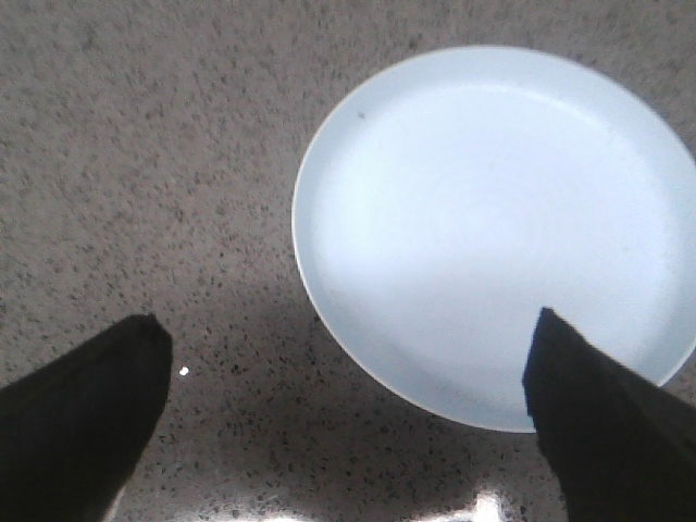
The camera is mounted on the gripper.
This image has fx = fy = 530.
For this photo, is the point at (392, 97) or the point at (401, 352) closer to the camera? point at (401, 352)
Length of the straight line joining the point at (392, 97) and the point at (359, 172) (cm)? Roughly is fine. 4
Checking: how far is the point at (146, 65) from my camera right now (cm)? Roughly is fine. 29
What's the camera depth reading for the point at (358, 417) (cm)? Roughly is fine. 22
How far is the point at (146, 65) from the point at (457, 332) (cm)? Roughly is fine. 21
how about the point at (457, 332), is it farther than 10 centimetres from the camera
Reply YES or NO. YES
